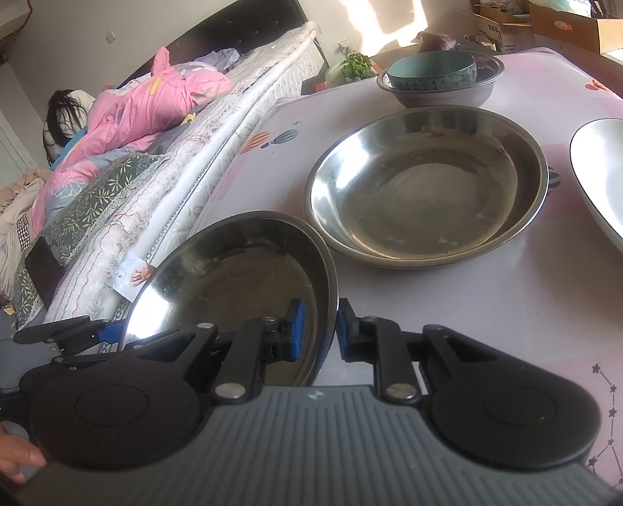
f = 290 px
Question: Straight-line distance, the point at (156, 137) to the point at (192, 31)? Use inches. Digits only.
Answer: 54

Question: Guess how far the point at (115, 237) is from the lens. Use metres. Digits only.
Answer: 0.31

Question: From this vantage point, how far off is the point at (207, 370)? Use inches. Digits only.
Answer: 3

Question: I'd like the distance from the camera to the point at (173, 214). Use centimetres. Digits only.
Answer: 44

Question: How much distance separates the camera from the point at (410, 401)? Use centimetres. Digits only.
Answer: 5

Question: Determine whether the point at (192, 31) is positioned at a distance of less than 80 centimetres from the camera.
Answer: no

